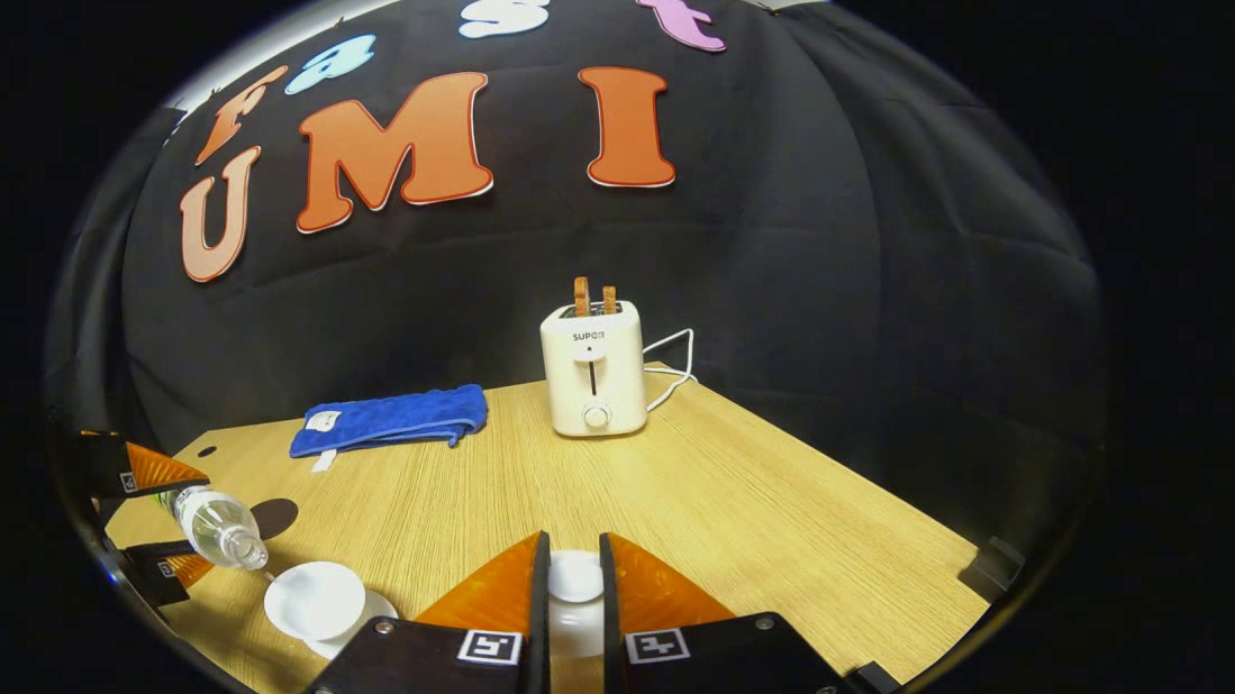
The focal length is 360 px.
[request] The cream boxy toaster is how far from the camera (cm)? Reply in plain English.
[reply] The camera is 42.7cm from the cream boxy toaster.
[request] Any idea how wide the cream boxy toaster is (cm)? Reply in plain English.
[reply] 12.3cm, roughly.
